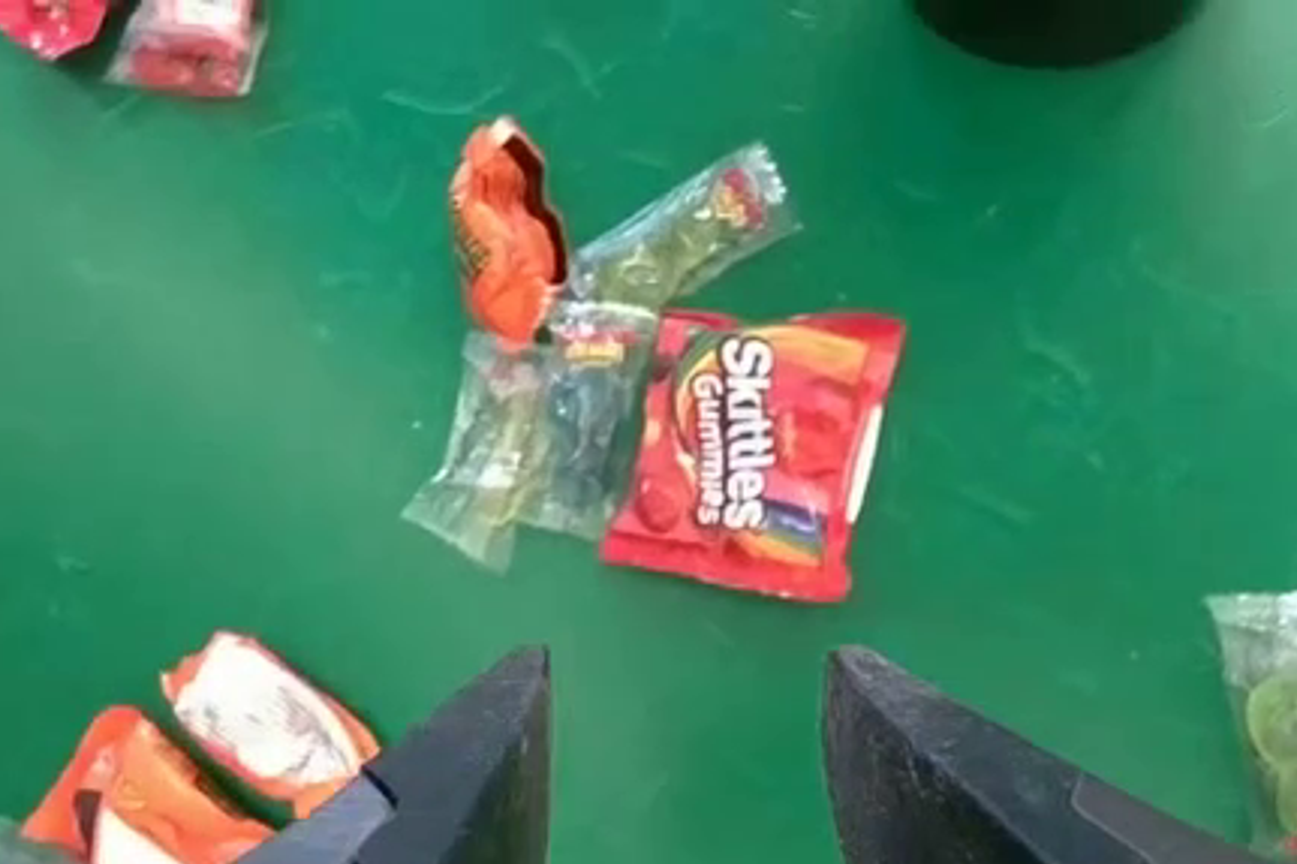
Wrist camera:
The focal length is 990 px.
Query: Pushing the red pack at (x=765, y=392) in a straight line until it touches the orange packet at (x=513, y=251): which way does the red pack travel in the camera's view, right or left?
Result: left
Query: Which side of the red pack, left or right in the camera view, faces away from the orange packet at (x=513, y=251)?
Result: right
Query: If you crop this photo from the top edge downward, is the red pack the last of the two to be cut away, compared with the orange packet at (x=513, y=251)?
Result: yes
